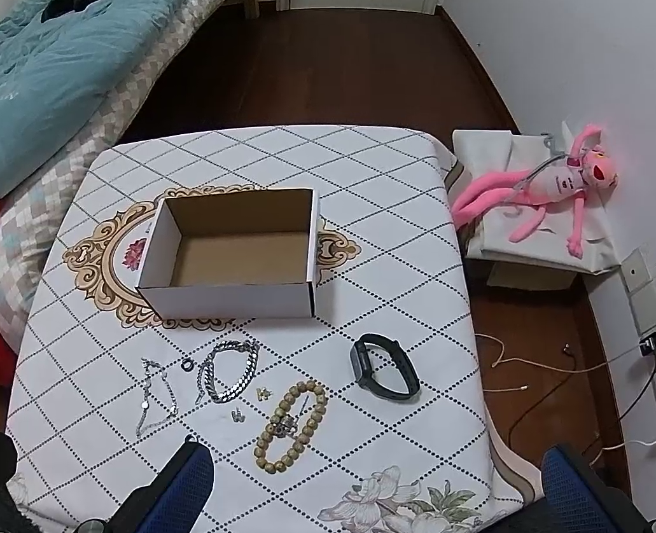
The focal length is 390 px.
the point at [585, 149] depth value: 74.7cm.
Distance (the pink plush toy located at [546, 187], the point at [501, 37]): 85.3cm.
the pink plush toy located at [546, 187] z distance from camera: 79.8cm.
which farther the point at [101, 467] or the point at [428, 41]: The point at [428, 41].
